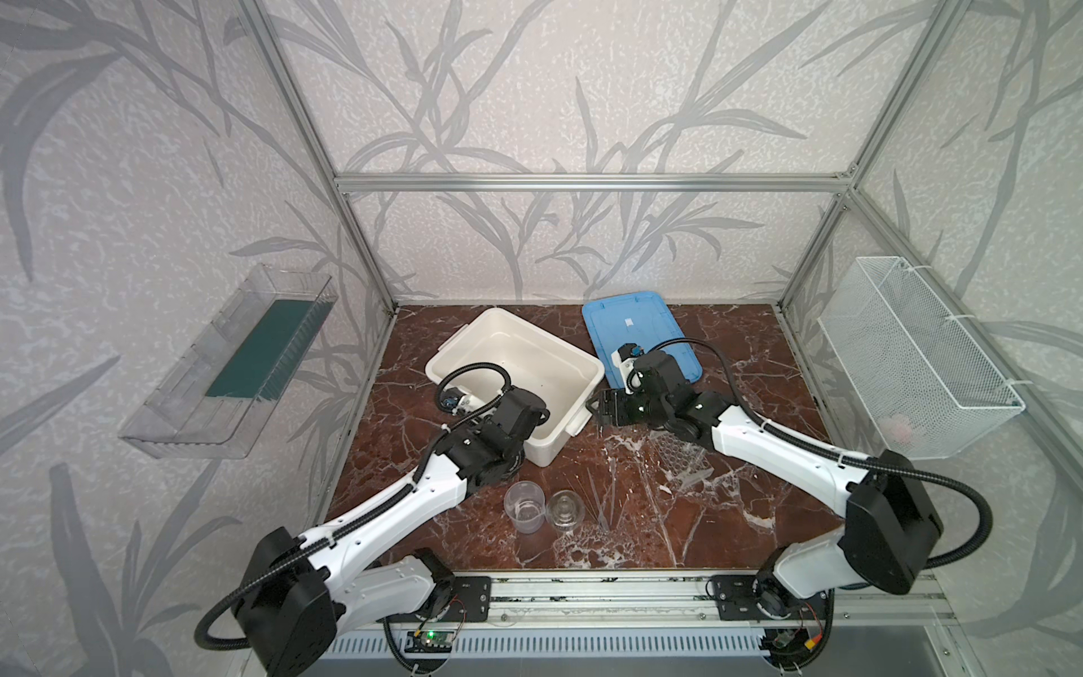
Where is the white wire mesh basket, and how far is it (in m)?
(926, 383), 0.644 m
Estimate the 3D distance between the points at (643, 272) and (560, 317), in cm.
27.5
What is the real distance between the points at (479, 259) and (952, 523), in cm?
116.9
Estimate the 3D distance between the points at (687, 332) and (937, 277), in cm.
53.7
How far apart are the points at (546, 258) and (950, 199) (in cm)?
86.0
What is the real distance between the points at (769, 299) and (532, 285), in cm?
72.7
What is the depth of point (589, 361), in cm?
89.3
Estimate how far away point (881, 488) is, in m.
0.491
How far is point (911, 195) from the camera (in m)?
0.832
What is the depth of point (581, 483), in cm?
89.0
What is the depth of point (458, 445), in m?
0.569
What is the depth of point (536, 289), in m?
1.246
